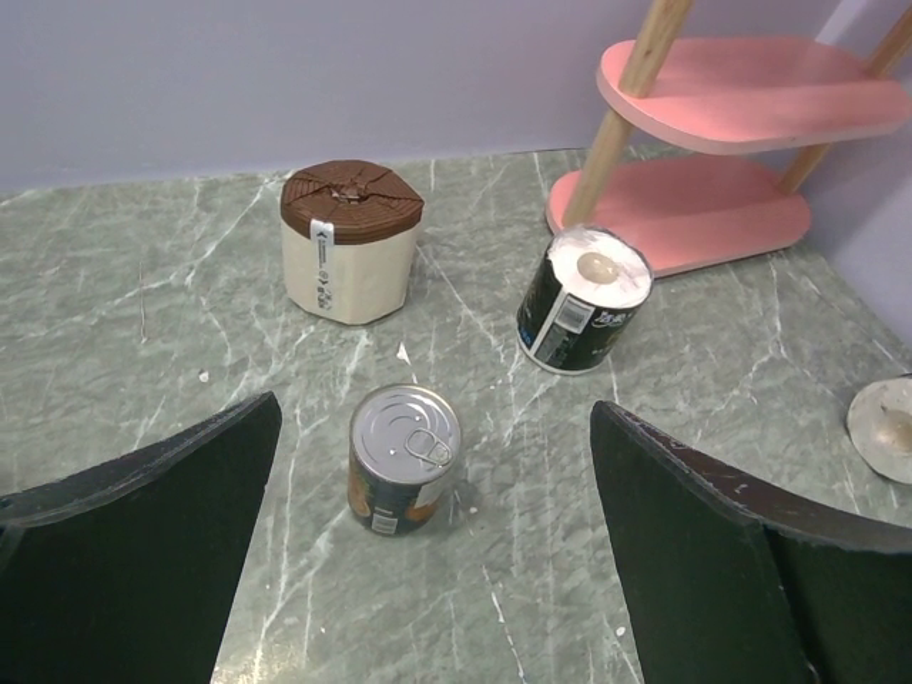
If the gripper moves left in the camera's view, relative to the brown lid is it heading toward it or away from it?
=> toward it
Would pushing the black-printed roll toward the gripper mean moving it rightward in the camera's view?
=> no
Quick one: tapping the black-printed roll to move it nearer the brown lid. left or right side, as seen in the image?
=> right
